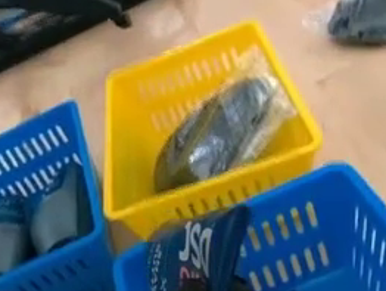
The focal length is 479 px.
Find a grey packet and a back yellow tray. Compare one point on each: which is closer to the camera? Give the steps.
Grey packet: at (220, 127), depth ~ 28.4 cm
Back yellow tray: at (291, 115), depth ~ 23.8 cm
Comparison: 23.8 < 28.4
Closer to the camera: back yellow tray
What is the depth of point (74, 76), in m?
0.516
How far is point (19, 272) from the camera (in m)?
0.237
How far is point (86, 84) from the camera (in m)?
0.490
